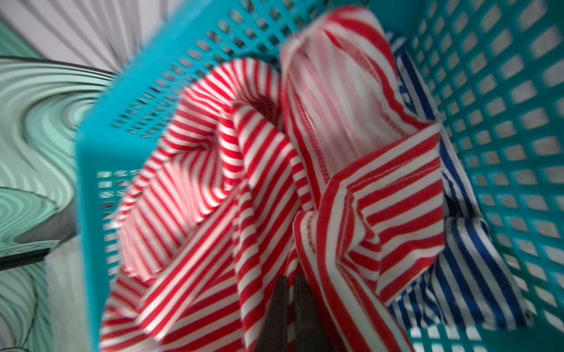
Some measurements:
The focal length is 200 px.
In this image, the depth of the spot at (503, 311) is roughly 4.7 inches.
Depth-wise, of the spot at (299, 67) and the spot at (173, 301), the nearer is the spot at (299, 67).
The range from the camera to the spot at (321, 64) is 4.5 inches.
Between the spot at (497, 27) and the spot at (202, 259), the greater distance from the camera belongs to the spot at (202, 259).
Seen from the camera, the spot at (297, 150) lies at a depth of 4.8 inches.
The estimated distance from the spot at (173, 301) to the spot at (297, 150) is 5.4 inches.
